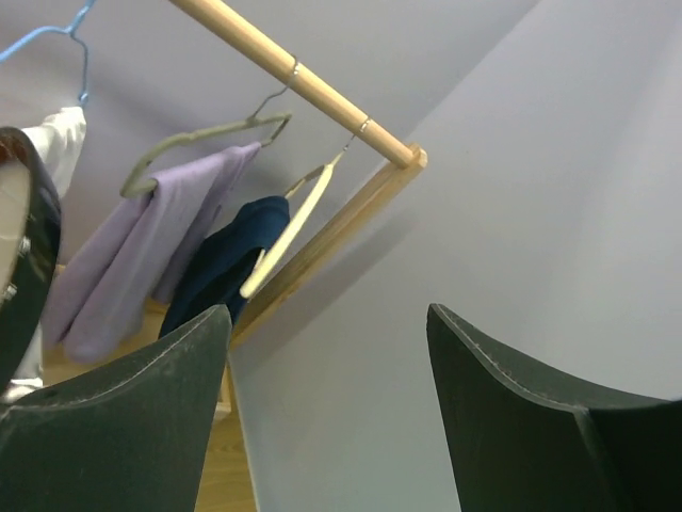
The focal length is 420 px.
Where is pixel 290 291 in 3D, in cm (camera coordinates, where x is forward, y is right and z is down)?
(68.9, -8.8, 5.5)

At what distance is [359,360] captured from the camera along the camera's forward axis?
2.255ft

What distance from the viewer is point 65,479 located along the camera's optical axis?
6.3cm

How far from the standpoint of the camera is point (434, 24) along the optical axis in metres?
0.592

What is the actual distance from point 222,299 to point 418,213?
0.333m

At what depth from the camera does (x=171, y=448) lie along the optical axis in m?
0.098

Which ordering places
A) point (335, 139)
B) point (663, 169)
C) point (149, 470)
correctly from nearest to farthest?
point (149, 470) → point (663, 169) → point (335, 139)

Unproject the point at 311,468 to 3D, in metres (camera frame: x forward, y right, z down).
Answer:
(0.701, -0.054, 0.354)

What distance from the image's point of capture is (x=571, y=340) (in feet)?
1.542

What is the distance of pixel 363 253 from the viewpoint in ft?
2.418

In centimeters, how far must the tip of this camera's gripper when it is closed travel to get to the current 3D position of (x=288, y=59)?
35.9

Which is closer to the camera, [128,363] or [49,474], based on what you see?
[49,474]

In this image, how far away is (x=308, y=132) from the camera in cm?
65.6

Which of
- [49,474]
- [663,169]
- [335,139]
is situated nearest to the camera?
[49,474]

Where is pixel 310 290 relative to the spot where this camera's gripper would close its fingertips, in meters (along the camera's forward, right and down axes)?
(0.661, -0.058, 0.043)

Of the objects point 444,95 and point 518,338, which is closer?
point 518,338

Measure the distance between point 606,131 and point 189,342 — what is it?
0.557 meters

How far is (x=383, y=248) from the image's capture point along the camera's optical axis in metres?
0.708

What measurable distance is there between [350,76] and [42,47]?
1.252 feet

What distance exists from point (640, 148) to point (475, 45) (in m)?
0.293

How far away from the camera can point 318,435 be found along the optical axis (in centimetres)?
70.8

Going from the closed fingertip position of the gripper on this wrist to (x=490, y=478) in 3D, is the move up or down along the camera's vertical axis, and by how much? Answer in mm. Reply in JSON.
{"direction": "down", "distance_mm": 26}

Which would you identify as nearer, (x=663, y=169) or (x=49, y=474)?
(x=49, y=474)

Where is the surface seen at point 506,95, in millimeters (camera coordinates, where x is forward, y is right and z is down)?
(610, 239, -239)

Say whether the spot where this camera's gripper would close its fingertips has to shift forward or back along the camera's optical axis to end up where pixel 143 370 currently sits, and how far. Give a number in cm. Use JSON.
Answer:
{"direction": "back", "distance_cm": 6.1}

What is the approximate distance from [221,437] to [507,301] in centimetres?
55.2

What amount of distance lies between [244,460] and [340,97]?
2.101ft
